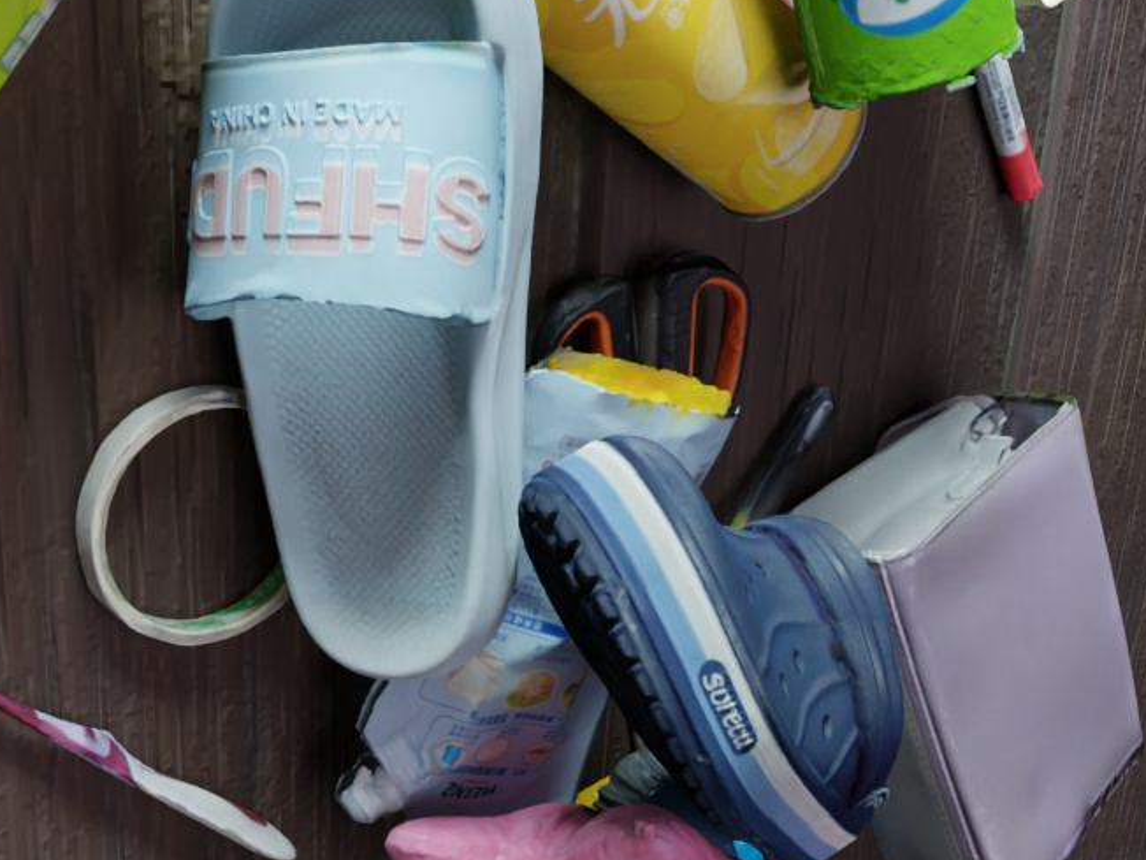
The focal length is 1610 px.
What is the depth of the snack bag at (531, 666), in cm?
57.1
